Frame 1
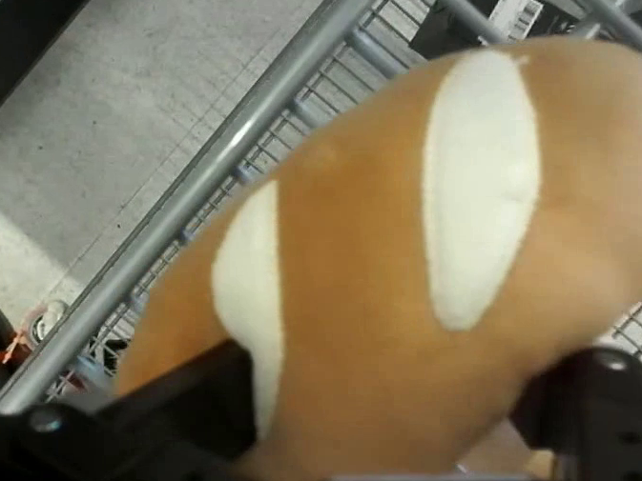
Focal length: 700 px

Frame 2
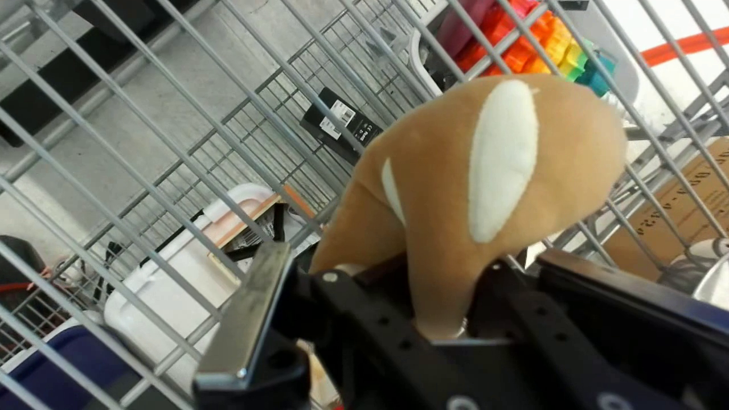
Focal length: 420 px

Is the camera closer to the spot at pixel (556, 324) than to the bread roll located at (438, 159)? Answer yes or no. Yes.
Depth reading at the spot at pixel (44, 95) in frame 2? 782 mm.
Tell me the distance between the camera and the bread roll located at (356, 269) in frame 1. 133 mm.
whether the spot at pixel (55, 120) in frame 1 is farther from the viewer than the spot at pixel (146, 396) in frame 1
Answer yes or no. Yes.
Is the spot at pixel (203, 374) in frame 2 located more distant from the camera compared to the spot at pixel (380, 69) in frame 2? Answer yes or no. No.
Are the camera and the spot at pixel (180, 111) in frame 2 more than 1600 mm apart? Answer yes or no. No.
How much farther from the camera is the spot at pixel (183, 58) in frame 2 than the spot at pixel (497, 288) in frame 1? 738 mm.
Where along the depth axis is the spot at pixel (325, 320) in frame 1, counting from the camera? 133 mm.
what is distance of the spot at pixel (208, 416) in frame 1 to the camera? 101 mm.
